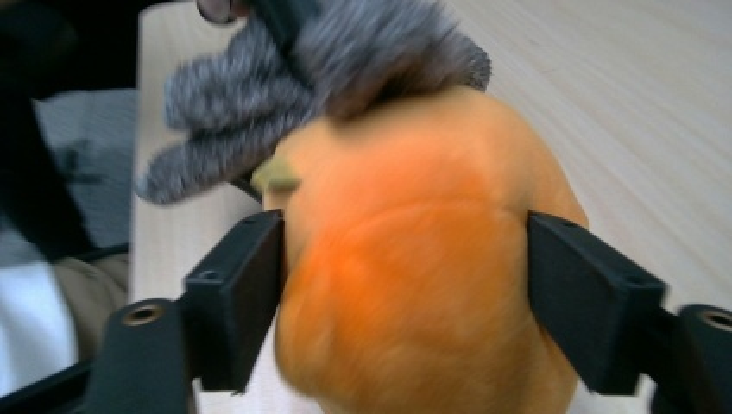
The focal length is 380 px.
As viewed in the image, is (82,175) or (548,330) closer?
(548,330)

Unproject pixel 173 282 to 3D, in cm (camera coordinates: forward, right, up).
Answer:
(19.9, -10.2, -3.9)

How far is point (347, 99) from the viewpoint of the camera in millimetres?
105

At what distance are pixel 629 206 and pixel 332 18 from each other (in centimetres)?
21.2

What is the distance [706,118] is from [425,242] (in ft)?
1.001

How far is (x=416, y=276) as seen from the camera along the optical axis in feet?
0.290

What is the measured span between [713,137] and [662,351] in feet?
0.941

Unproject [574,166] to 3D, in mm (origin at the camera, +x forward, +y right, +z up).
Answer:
(245, 137, 28)

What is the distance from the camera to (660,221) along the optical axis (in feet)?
0.706

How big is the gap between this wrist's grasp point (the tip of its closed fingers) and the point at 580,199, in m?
0.169

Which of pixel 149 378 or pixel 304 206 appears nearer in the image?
pixel 149 378

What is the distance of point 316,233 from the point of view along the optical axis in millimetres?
98

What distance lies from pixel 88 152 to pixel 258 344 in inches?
59.04

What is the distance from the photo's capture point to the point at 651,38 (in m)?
0.341

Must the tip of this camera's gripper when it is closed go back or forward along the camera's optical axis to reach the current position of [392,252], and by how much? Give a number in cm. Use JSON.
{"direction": "back", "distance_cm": 2.1}

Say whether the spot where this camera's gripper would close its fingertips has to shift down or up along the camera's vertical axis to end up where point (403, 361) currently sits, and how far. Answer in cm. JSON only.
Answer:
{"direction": "down", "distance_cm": 2.7}

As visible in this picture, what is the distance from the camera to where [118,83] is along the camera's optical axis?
118.2cm

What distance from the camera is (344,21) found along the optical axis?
10.2 centimetres

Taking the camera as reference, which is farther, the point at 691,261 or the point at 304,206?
the point at 691,261

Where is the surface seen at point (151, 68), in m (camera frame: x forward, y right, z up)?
(0.332, -0.191, 0.126)

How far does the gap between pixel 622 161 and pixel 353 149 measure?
22.4cm

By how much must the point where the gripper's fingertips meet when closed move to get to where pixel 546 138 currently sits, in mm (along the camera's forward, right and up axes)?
(149, 118, 57)

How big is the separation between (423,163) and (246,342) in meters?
0.060

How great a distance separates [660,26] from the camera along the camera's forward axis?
0.356 meters

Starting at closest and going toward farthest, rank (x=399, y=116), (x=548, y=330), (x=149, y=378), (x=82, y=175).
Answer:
(x=149, y=378), (x=548, y=330), (x=399, y=116), (x=82, y=175)

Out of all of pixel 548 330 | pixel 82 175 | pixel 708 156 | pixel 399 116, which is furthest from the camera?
pixel 82 175

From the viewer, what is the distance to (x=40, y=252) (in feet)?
1.484
